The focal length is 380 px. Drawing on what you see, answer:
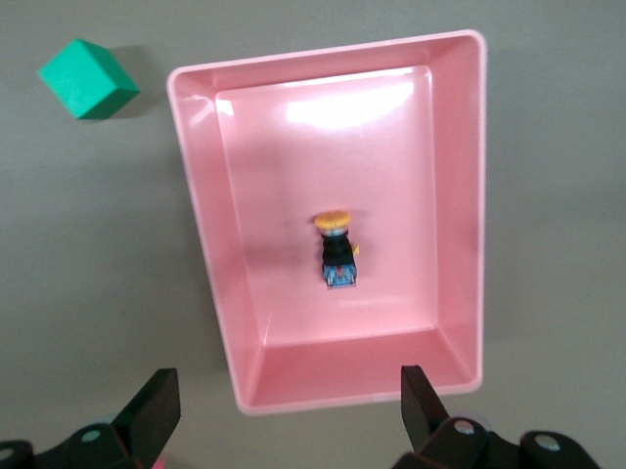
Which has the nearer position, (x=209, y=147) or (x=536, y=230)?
(x=209, y=147)

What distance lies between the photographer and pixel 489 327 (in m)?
0.458

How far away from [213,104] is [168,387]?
305mm

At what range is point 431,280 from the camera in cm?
43.6

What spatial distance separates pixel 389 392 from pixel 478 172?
0.741 ft

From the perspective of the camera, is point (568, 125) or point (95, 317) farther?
point (95, 317)

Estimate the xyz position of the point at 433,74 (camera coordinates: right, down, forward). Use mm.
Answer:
(112, -153, 356)

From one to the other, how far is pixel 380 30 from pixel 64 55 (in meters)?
0.282

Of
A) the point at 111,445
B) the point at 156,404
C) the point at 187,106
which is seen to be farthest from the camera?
the point at 187,106

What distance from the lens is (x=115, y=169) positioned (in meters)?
0.398

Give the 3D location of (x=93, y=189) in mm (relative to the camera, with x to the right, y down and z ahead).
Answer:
(-239, -51, 404)

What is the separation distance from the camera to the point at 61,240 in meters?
0.421

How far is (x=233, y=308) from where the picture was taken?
382mm

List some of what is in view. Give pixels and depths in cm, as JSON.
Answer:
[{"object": "green cube", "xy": [89, 79], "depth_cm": 32.6}, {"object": "tray", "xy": [460, 195], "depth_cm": 34.1}]

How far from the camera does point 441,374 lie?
38.7cm

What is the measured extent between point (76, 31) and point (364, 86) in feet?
0.922

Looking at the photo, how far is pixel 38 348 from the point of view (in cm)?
46.1

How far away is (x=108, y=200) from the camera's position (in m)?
0.408
